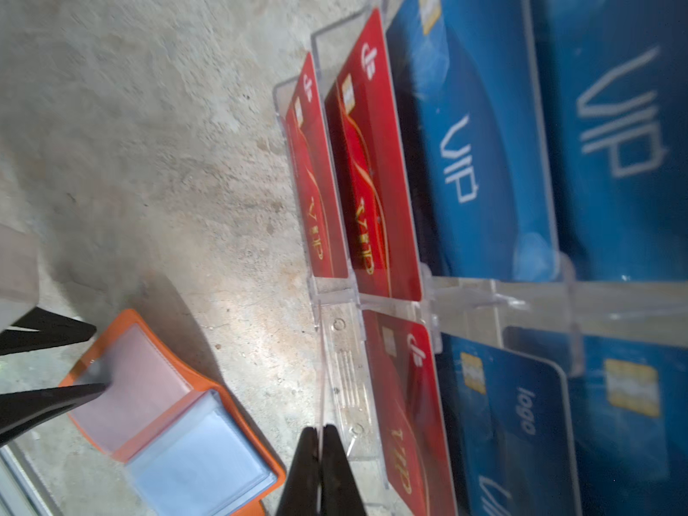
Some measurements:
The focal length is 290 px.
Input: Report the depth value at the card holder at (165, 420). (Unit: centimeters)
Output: It's roughly 18.0 centimeters from the lens.
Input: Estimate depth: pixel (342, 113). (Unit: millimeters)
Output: Somewhere near 122 millimeters.
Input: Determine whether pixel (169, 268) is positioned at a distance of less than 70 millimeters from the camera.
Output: No
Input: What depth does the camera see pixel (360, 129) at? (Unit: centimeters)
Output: I'd say 11.1 centimeters.
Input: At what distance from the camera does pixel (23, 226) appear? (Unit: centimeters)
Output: Around 19.7 centimeters.
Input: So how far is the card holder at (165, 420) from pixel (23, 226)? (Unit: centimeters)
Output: roughly 17.7 centimeters
